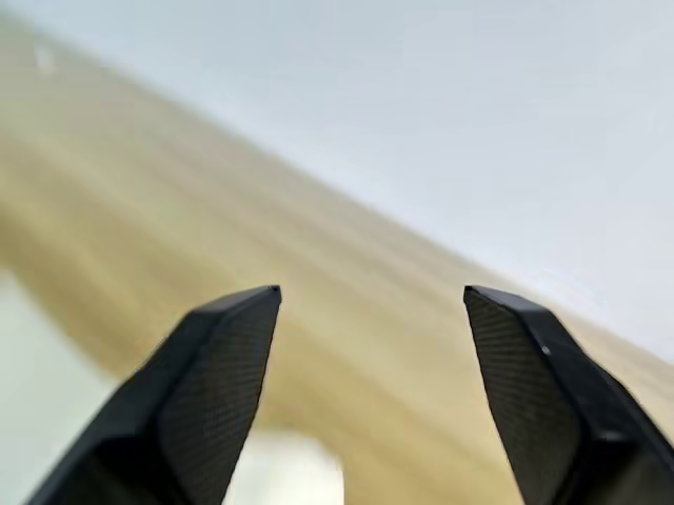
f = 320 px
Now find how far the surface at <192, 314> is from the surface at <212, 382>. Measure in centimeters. About 1.6 cm.
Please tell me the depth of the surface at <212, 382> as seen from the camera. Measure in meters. About 0.066 m.
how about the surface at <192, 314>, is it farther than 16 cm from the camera No.
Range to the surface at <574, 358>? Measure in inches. About 2.4 in.
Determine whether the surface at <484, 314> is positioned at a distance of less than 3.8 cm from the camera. No.
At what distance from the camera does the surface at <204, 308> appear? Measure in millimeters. About 72 mm.
